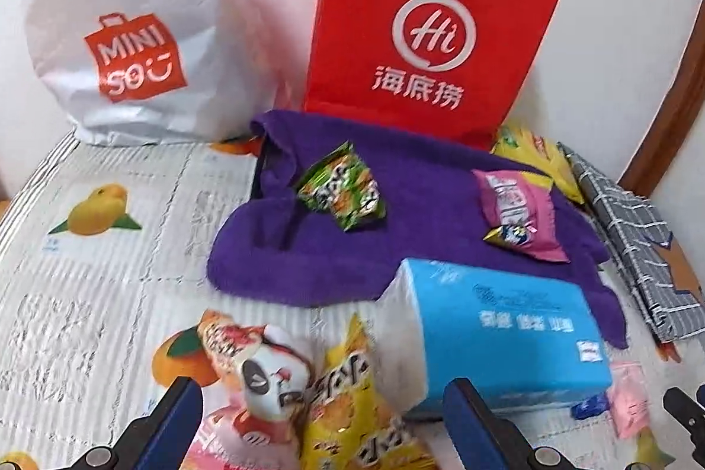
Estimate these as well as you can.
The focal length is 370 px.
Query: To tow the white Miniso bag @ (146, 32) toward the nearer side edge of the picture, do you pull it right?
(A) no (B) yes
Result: (A)
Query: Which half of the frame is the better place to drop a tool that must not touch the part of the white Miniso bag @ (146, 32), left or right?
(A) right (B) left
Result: (A)
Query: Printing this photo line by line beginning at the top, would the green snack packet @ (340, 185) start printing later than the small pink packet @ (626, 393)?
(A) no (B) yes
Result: (A)
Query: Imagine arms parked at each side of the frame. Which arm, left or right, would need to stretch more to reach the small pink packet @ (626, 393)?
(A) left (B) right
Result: (A)
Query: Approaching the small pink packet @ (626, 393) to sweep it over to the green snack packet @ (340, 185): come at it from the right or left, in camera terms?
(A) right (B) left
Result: (A)
